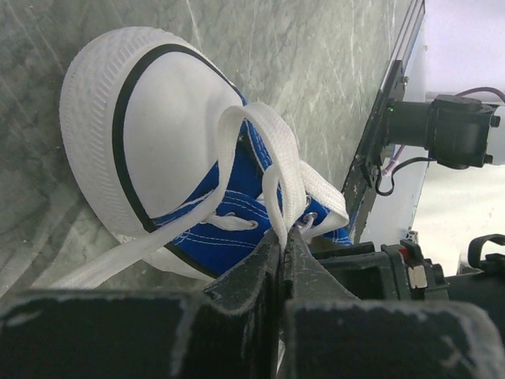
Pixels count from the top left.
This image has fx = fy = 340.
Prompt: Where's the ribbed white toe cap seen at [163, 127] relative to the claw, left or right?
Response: My answer: left.

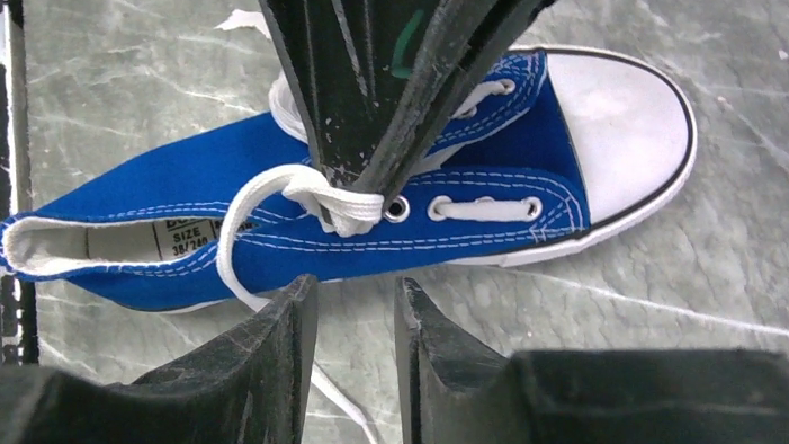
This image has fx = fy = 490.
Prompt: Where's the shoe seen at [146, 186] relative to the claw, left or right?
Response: My answer: left.

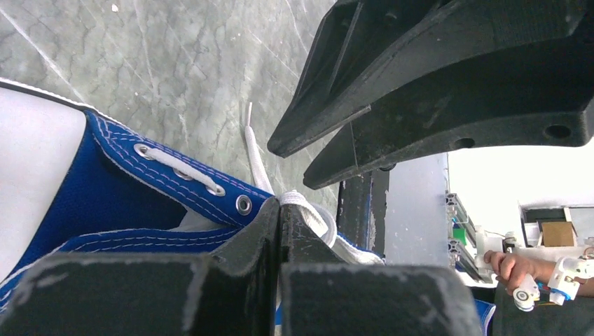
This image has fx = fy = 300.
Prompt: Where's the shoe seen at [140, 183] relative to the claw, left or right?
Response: My answer: left.

